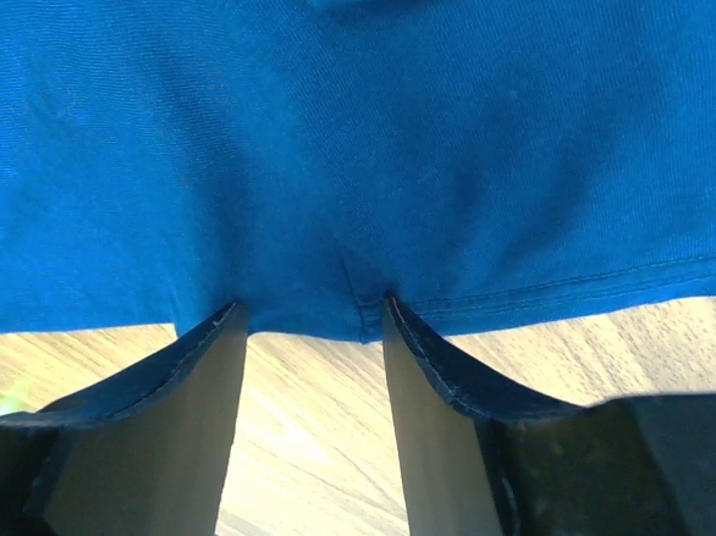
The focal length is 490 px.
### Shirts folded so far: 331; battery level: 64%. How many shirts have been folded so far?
So far, 331 shirts have been folded.

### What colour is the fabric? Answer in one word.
Blue

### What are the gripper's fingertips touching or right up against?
The edge of a cloth

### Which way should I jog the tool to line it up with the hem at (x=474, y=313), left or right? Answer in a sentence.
From the hand's current position, the hem at (x=474, y=313) is to the right.

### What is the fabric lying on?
A light wood-grain surface

